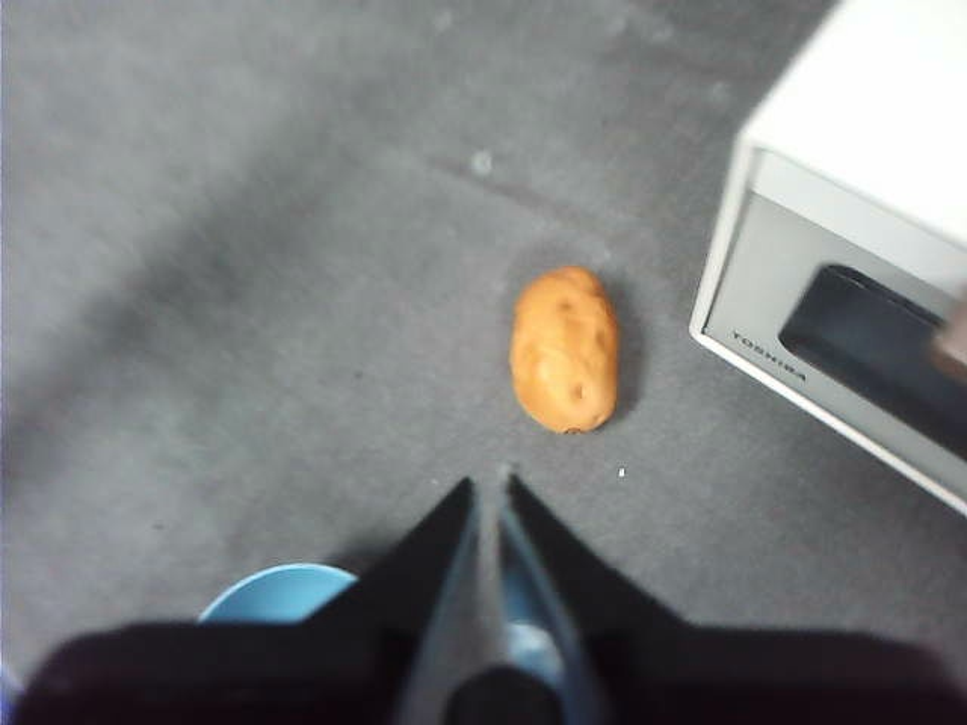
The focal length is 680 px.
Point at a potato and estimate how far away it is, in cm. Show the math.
Location: (565, 325)
Edge pixels: (561, 431), (566, 268)
Size in the image = √((566 - 561)² + (431 - 268)²) = 163 px
Real size ≈ 8.9 cm
Depth = focal length · real size / size in the image = 680 · 8.9 / 163 = 37.1 cm
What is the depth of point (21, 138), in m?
0.531
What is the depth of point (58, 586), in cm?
40.5
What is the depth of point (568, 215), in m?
0.440
